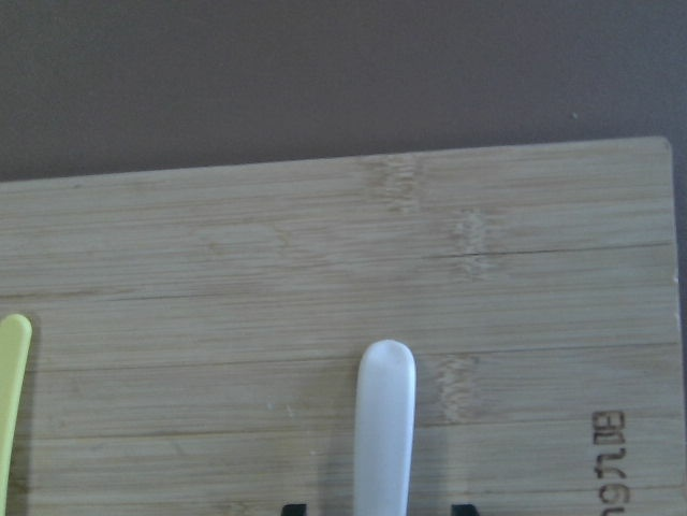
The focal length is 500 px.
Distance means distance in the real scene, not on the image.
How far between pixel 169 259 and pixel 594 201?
13.6 cm

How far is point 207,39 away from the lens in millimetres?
176

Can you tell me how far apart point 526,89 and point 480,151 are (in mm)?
34

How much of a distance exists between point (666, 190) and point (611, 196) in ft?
0.056

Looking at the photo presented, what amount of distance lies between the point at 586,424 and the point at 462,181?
85mm

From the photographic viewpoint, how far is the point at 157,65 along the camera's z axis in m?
0.177

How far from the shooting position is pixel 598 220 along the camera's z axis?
0.510 ft

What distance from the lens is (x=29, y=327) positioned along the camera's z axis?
16.3cm

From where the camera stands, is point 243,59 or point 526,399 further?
point 243,59

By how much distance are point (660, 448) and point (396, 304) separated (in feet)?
0.304

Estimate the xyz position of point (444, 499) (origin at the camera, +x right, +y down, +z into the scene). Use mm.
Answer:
(32, 75, 157)

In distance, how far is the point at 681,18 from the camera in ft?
0.552

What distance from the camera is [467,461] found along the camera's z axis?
15.7cm

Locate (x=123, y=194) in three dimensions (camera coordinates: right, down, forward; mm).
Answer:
(-72, -22, 163)

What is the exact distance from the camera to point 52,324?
0.536 feet

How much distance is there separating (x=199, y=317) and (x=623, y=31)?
17.2cm

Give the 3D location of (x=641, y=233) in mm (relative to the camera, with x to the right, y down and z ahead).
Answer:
(92, -8, 155)

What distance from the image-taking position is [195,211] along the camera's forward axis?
0.162 meters

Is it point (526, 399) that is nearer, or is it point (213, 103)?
point (526, 399)

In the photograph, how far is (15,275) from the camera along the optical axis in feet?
0.539
